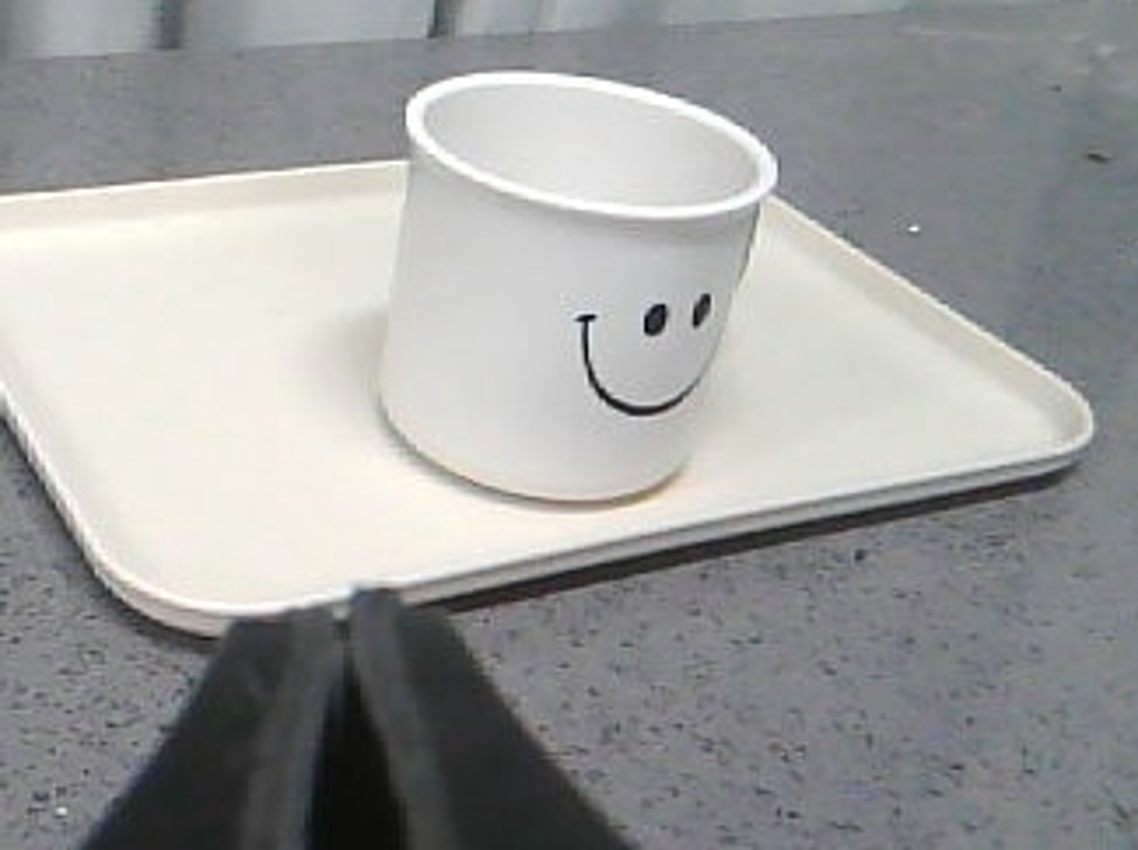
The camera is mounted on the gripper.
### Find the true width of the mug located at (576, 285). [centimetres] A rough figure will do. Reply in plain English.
From the image, the width of the mug located at (576, 285) is estimated at 8 centimetres.

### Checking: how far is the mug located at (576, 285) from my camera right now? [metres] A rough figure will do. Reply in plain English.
The z-distance from the camera to the mug located at (576, 285) is 0.40 metres.

